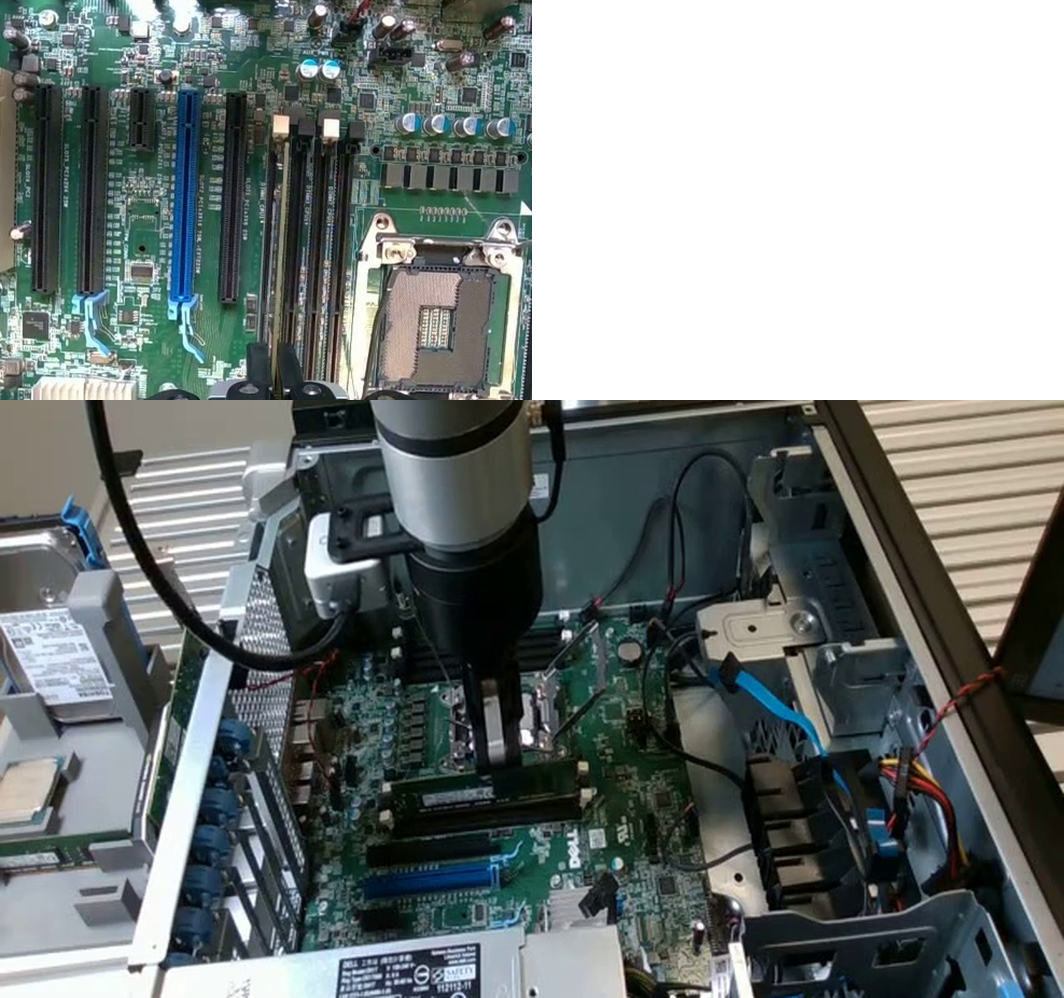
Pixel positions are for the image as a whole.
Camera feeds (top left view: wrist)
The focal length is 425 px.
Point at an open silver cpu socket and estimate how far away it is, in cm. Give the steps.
Location: (432, 330)
Edges: (354, 300), (517, 325)
Size in the image = sqrt((517 - 354)^2 + (325 - 300)^2) = 165 px
Physical size: about 7.8 cm
Depth = focal length * physical size / size in the image = 425 * 7.8 / 165 = 20.1 cm
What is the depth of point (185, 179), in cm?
18.2
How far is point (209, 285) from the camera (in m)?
0.193
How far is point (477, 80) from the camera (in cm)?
18.9
